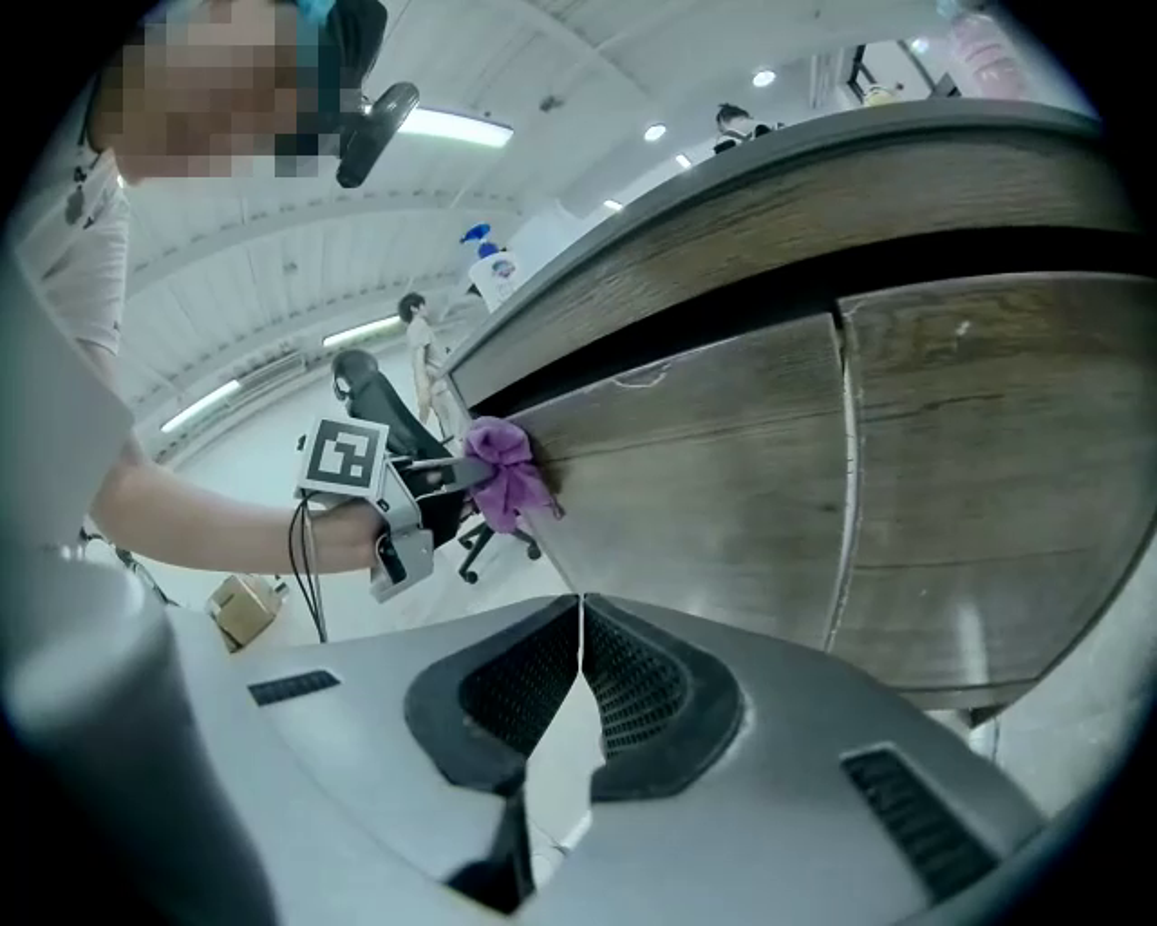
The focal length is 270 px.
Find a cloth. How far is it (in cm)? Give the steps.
Location: (507, 472)
Opposite edges: (478, 417), (522, 516)
Size in the image = sqrt((522 - 478)**2 + (516 - 417)**2) = 108 px
Actual size ~ 12.9 cm
Distance = focal length * actual size / size in the image = 270 * 12.9 / 108 = 32.2 cm
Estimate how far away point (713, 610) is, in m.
0.279
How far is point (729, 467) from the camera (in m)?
0.187
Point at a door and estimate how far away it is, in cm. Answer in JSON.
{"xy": [724, 472], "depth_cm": 19.2}
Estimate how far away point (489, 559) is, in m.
1.363
